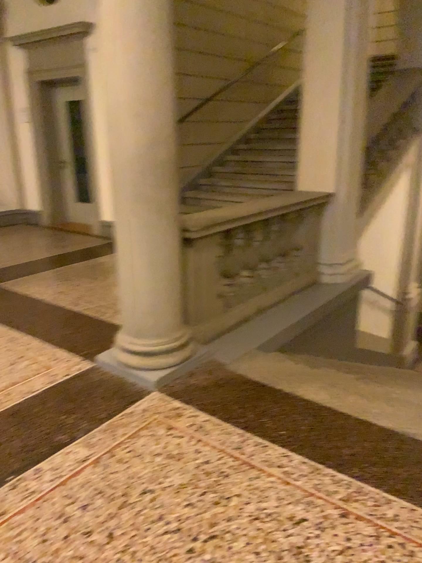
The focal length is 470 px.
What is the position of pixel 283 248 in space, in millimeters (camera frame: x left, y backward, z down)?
(-631, -4016, -230)

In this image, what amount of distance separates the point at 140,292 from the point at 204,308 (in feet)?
2.00

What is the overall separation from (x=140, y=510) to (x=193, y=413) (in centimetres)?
70

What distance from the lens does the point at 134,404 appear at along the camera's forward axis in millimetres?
2582

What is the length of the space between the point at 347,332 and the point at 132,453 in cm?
290

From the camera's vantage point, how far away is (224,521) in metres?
1.82

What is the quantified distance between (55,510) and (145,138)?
1817mm

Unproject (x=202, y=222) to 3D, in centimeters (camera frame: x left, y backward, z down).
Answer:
(5, -304, -35)

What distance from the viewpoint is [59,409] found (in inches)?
101

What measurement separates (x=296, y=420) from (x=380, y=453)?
434 mm

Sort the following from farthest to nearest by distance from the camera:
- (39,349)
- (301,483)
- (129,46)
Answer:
(39,349) > (129,46) > (301,483)

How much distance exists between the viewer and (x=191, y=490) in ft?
6.47

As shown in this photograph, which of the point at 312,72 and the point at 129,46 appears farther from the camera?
the point at 312,72

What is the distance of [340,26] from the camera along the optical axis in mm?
4086

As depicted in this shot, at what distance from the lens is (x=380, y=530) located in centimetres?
177

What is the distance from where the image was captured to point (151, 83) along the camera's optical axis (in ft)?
7.99

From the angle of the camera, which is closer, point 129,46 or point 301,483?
point 301,483

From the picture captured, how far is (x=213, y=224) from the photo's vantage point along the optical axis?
313 centimetres

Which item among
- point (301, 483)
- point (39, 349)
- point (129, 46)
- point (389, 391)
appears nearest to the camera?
point (301, 483)

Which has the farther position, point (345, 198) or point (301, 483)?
point (345, 198)

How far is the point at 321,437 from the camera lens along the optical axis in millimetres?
2293

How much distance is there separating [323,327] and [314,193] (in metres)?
1.24

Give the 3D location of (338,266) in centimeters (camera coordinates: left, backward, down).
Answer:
(-130, -473, -9)
